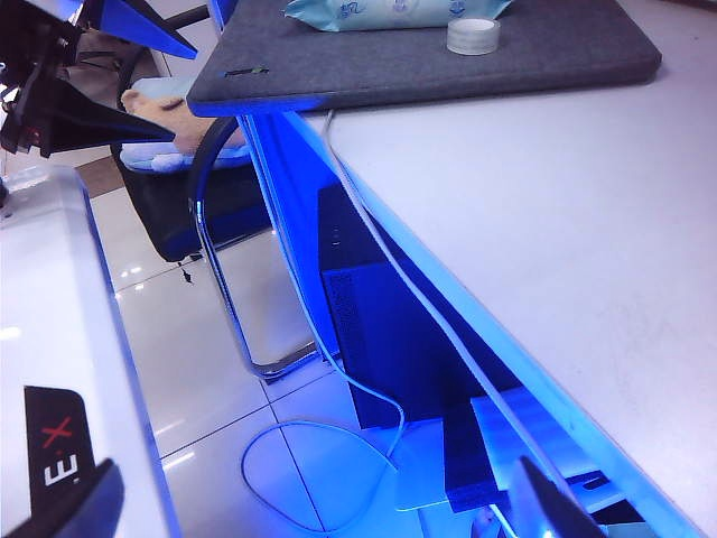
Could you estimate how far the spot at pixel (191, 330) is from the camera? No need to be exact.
1368 mm
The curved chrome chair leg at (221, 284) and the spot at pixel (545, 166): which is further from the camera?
the curved chrome chair leg at (221, 284)
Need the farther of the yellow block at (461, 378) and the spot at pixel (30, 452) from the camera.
no yellow block visible
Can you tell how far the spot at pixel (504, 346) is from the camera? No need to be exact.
263 mm
